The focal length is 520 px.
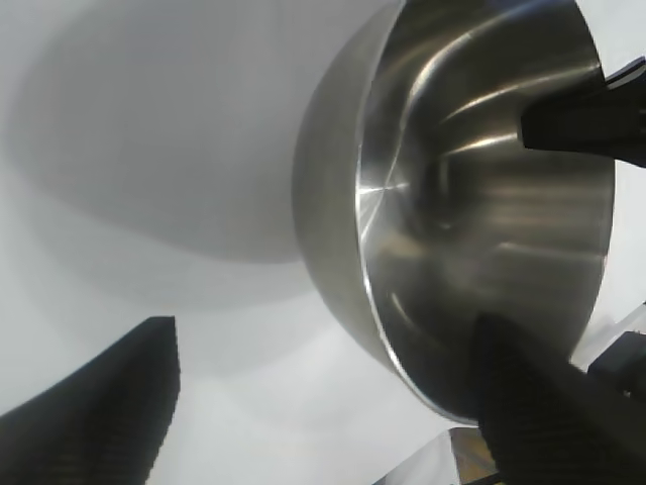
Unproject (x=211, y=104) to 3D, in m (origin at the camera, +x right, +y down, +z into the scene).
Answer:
(-0.060, -0.065, 0.267)

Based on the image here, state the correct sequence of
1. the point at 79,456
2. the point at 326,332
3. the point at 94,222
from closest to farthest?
the point at 79,456 < the point at 94,222 < the point at 326,332

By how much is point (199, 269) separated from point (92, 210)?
0.206 ft

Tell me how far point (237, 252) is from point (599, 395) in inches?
9.03

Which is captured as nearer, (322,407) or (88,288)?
(88,288)

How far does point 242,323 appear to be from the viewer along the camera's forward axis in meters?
0.306

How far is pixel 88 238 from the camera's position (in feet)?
0.821

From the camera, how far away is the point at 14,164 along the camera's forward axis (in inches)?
8.94

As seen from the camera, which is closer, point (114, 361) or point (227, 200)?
point (114, 361)

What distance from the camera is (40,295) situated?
0.818 feet

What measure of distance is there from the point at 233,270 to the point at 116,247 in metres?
0.065

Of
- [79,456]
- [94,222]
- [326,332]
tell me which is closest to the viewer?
[79,456]

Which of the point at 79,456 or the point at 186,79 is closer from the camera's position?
the point at 79,456

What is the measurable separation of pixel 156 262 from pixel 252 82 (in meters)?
0.107

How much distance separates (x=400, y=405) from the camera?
38.7cm

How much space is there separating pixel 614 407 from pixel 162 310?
9.35 inches

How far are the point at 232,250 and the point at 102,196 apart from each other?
7.4 centimetres

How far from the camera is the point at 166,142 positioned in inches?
10.15

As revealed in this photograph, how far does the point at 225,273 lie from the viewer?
0.957 feet

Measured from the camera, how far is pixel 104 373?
91mm

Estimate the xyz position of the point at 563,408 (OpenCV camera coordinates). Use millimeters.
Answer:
(37, 27, 81)

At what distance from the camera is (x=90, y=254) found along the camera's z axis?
253 millimetres

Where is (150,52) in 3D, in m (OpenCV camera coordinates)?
(-0.082, -0.084, 0.243)
